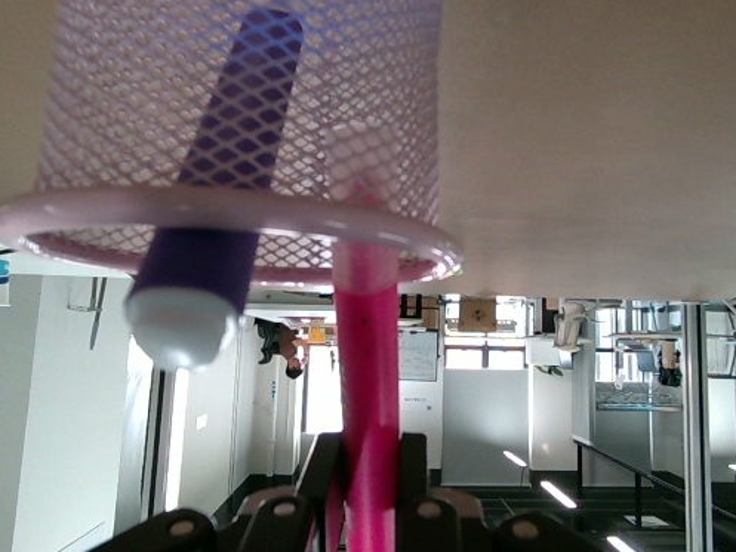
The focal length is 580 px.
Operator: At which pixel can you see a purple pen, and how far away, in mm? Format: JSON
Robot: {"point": [211, 182], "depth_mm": 97}
